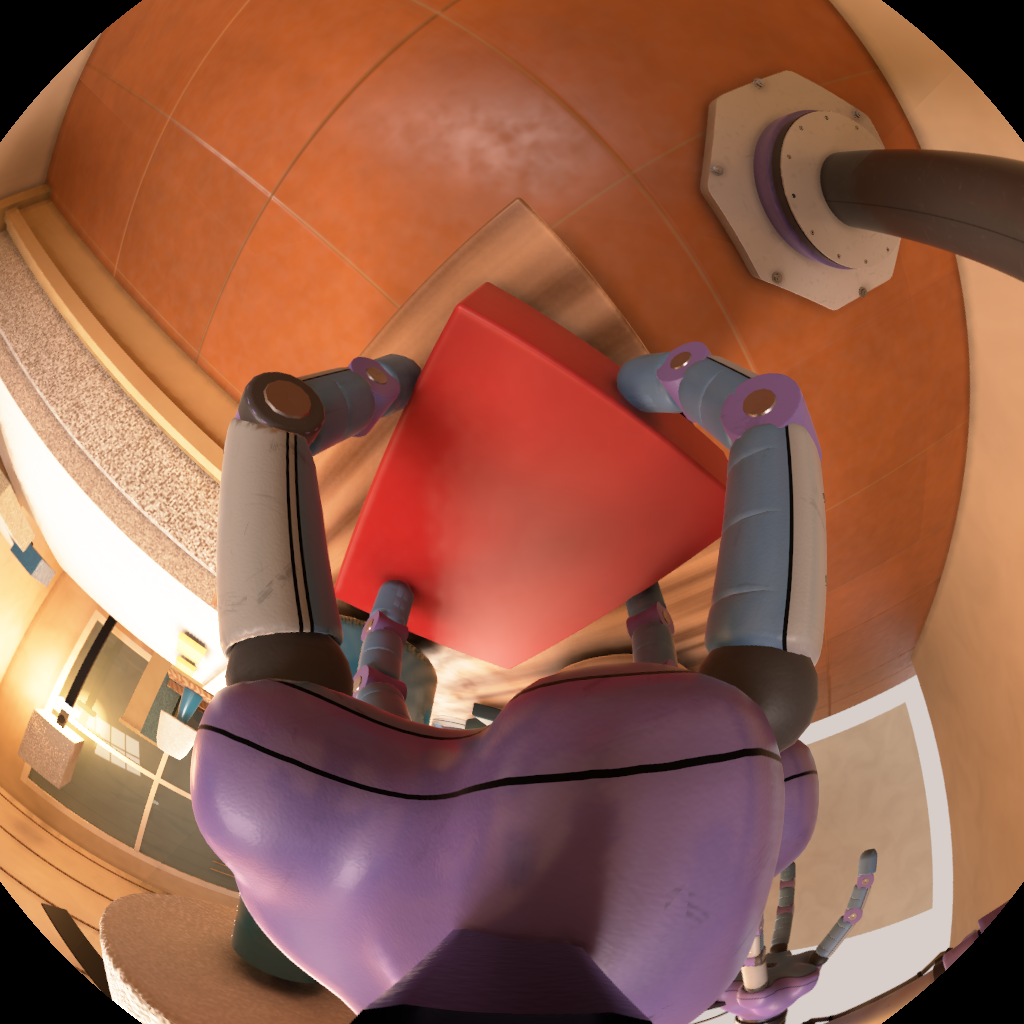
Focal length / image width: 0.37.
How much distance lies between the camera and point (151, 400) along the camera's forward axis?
66.7 cm

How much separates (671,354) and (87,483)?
1212 millimetres

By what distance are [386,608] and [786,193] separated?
2.627 ft

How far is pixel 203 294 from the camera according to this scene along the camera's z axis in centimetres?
68.4

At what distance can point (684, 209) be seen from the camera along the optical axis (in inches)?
20.29

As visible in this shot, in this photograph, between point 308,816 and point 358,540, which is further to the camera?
point 358,540

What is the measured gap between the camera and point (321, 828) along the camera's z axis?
0.03 m

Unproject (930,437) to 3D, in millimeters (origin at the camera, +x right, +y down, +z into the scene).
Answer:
(1346, -240, 668)

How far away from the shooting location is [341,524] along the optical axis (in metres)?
0.27

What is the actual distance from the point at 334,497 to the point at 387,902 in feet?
0.84

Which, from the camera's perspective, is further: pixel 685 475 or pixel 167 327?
pixel 167 327

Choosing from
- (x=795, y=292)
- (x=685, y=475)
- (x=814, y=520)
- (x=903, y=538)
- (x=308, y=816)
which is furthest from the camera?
(x=903, y=538)

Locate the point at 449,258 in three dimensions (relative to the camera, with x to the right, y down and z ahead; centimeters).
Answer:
(-2.8, -11.3, 14.2)

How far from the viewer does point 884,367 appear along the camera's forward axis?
600 millimetres

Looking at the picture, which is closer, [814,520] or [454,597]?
[814,520]

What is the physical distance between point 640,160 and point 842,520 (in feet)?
3.99

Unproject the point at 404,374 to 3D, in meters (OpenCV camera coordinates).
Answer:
(-0.038, -0.049, 0.126)

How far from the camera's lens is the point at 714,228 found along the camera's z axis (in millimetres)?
527

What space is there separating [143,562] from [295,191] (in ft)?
3.25

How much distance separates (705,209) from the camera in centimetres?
50.4

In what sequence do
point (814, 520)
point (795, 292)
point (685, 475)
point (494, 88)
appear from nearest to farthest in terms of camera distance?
point (814, 520), point (685, 475), point (494, 88), point (795, 292)

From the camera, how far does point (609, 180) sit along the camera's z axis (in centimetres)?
50.4

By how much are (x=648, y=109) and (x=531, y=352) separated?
0.78 metres
